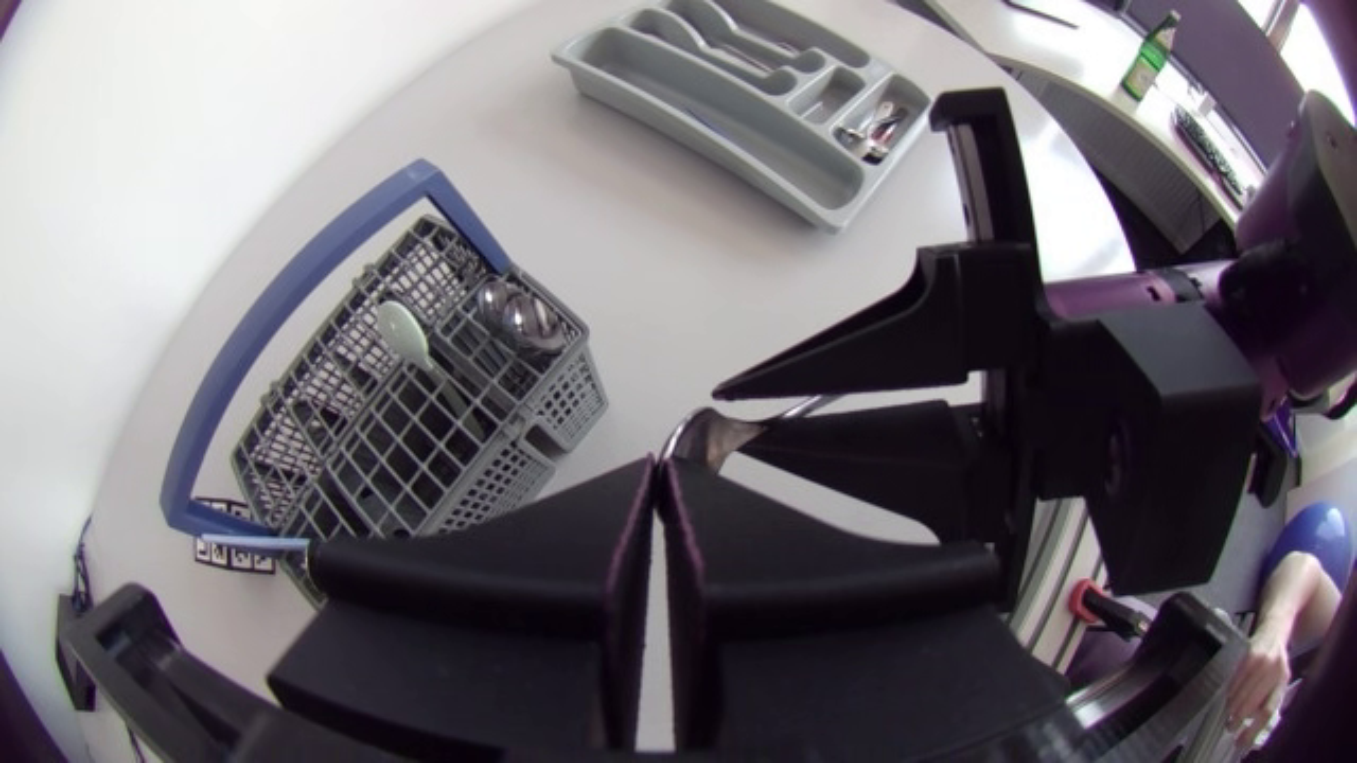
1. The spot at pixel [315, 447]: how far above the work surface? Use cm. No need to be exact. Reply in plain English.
The spot at pixel [315, 447] is 12 cm above the work surface.
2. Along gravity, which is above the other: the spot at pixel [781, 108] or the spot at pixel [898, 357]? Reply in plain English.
The one that's higher is the spot at pixel [898, 357].
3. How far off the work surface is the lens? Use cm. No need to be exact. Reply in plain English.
The lens's height over the work surface is 33 cm.
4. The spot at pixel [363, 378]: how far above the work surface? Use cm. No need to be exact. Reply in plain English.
Relative to the work surface, the height of the spot at pixel [363, 378] is 11 cm.
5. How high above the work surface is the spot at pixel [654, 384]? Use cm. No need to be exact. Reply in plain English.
Relative to the work surface, the height of the spot at pixel [654, 384] is 0 cm.
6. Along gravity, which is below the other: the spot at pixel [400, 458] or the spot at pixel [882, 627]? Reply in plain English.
Of the spot at pixel [400, 458] and the spot at pixel [882, 627], the spot at pixel [400, 458] is lower.
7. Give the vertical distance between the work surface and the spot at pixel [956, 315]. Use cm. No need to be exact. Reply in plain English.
The spot at pixel [956, 315] is 25 cm above the work surface.
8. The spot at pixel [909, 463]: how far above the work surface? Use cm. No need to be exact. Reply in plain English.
Relative to the work surface, the height of the spot at pixel [909, 463] is 22 cm.
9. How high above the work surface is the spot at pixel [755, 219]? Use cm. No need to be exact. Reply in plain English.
Measured up from the work surface, the spot at pixel [755, 219] is at 0 cm.
